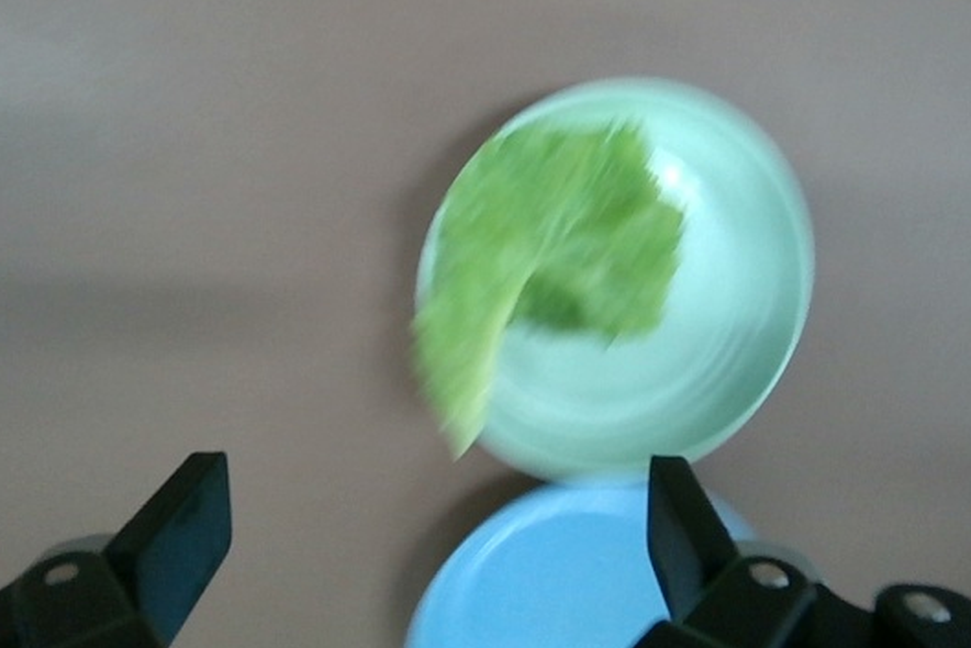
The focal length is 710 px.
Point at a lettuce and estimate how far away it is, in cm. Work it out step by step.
Position in the image: (557, 228)
Endpoints: (414, 335), (655, 180)
Span in pixels = sqrt((655 - 414)^2 + (335 - 180)^2) = 287 px
True span: about 13.9 cm
Depth = focal length * true span / span in pixels = 710 * 13.9 / 287 = 34.4 cm
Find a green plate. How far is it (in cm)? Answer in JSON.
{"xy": [580, 406], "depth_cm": 37.3}
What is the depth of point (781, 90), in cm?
37.4
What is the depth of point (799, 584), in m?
0.101
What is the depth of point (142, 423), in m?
0.352
